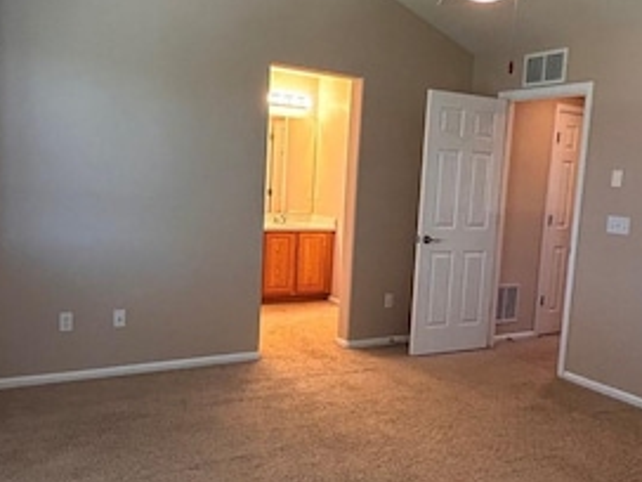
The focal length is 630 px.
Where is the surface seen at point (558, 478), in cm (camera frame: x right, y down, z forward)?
(113, 112, 293)

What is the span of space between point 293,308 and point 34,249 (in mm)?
2802

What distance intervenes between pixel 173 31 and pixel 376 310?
8.29ft

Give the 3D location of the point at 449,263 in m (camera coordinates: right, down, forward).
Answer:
(1.00, 0.17, 4.82)

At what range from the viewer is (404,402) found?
3.84m

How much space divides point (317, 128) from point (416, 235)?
2308 millimetres

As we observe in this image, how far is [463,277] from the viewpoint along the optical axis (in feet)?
16.1

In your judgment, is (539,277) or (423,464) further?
(539,277)

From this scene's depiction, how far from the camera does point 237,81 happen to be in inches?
166

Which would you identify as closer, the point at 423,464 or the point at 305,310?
the point at 423,464

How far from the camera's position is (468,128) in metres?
4.74

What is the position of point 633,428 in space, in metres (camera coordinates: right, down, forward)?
(1.81, 1.08, 3.56)

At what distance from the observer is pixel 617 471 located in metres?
3.03

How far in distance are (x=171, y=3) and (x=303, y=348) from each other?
2595 mm

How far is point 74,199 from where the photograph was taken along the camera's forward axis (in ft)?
12.8

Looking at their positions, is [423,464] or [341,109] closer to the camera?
[423,464]

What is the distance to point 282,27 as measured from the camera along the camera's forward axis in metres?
4.32

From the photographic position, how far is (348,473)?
2.93 metres

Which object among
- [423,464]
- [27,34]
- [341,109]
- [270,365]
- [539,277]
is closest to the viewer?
[423,464]

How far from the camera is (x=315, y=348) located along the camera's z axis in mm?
4898

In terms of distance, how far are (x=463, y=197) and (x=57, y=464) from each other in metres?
3.26

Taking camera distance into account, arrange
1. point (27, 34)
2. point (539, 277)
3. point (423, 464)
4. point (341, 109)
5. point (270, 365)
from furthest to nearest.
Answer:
point (341, 109) > point (539, 277) > point (270, 365) > point (27, 34) > point (423, 464)

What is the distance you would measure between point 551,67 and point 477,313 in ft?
6.35
